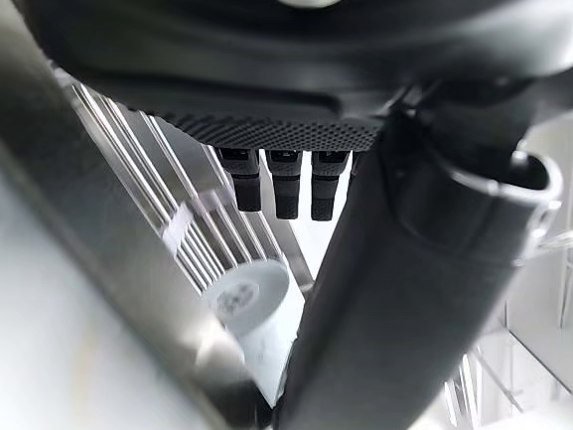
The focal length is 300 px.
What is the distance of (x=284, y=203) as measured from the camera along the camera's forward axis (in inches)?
7.19

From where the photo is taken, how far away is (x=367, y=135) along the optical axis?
0.073 metres

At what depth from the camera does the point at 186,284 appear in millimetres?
86

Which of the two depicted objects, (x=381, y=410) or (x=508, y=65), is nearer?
(x=508, y=65)

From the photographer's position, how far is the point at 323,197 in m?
0.183

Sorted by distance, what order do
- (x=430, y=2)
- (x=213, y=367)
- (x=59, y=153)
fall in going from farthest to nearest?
(x=213, y=367) → (x=59, y=153) → (x=430, y=2)

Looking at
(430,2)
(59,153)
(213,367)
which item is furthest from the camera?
(213,367)

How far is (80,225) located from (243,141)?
1.62 inches

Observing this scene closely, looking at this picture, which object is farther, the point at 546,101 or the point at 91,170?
the point at 91,170

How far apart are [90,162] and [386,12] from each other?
0.063m

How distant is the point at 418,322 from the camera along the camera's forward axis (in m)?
0.051

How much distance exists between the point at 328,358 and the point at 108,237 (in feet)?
0.174

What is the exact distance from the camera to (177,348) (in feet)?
0.247

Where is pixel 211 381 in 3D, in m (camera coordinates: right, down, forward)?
(-0.022, 0.048, 0.084)

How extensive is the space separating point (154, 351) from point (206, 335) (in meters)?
0.021

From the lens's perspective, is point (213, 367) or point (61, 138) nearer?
point (61, 138)

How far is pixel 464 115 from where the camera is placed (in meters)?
0.043

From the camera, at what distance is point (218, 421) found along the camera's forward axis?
8.4 cm

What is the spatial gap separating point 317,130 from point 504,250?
0.148 feet

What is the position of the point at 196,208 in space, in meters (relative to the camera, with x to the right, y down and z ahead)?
(-0.091, -0.007, 0.312)

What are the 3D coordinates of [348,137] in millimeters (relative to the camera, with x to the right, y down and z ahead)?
(15, -19, 72)

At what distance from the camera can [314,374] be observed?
2.54 inches

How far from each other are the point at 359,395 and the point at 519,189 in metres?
0.053
